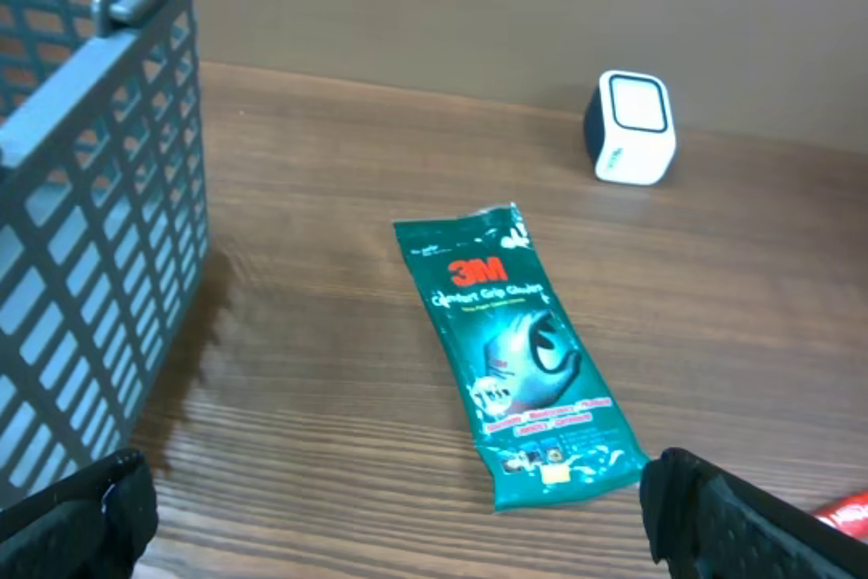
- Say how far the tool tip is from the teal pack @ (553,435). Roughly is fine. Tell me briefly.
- 33 centimeters in a straight line.
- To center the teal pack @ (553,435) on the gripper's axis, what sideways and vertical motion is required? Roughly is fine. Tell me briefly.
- It's 11 centimeters right and 20 centimeters down.
